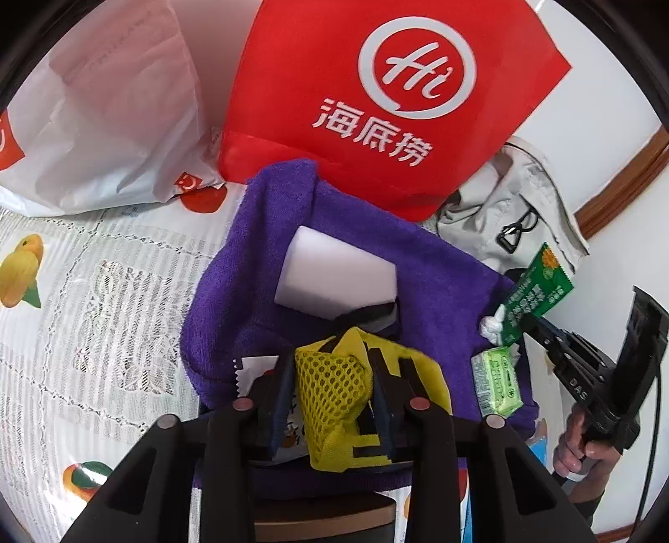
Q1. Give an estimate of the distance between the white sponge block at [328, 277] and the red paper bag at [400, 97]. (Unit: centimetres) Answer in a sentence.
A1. My estimate is 13.9 centimeters.

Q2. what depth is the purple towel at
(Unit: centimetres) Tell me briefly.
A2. Depth: 25.9 centimeters.

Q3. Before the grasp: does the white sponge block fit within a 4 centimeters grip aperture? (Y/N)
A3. N

